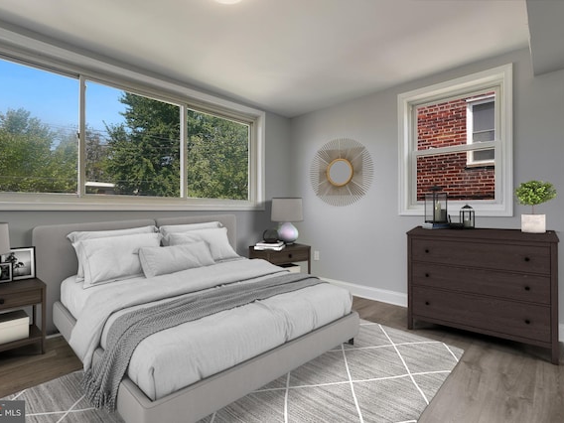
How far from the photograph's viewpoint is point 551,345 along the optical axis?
7.91ft

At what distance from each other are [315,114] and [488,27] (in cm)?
237

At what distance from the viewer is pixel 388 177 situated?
3921 millimetres

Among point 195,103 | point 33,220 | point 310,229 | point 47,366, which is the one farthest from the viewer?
point 310,229

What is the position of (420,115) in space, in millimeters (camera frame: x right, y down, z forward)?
(1627, -1130, 3828)

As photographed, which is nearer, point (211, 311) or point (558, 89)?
point (211, 311)

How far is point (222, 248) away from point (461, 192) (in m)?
2.62

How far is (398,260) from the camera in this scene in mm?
3836

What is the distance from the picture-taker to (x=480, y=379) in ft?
7.21

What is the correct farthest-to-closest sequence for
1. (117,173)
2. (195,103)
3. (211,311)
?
(195,103)
(117,173)
(211,311)

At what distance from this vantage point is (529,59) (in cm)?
295

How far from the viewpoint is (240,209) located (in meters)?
4.32

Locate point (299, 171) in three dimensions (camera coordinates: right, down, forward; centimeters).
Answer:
(26, -61, 487)

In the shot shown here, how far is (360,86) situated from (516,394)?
3207 mm

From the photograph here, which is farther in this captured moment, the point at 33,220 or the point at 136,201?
the point at 136,201

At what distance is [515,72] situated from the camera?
119 inches

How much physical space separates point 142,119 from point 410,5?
270cm

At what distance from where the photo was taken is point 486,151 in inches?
132

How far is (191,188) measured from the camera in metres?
3.85

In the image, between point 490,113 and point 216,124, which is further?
point 216,124

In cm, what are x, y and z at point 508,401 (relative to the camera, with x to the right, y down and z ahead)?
(135, 114, 196)

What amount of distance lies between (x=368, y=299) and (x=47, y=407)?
330cm

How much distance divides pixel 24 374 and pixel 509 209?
13.7ft
